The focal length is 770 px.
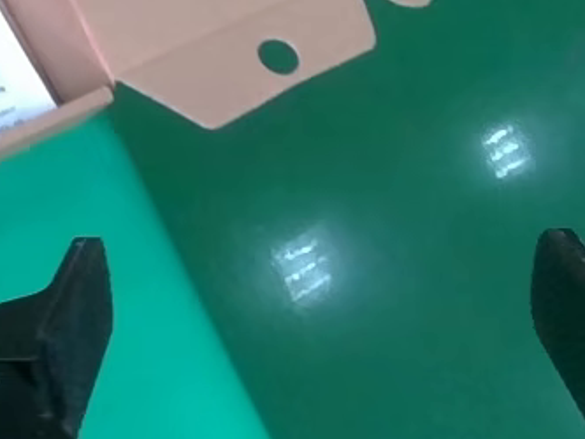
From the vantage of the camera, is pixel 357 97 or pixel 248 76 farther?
pixel 357 97

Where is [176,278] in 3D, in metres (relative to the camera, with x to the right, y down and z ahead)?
(-0.065, 0.033, 0.424)

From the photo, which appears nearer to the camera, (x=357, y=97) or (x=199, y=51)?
(x=199, y=51)

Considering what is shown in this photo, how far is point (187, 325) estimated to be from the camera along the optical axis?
0.421 m

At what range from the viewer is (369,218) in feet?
1.739

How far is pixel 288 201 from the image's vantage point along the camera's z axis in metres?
0.489

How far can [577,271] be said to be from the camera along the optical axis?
0.138m

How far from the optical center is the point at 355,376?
19.31 inches

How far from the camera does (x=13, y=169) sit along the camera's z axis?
1.261ft

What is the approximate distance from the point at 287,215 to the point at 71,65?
0.555 ft

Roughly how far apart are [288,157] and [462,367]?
0.200 m

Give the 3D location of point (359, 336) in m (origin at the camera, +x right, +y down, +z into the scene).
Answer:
(0.043, 0.076, 0.500)

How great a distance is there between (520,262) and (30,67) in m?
0.409

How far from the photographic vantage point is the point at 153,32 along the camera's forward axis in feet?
1.231

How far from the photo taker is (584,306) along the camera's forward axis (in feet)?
0.436

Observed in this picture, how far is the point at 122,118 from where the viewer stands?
423mm

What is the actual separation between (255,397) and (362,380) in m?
0.083

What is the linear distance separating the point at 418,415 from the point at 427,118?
0.224 meters

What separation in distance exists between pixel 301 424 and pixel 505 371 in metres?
0.195

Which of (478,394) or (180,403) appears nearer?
(180,403)

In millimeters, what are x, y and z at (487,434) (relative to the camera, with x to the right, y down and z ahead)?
(139, 154, 550)
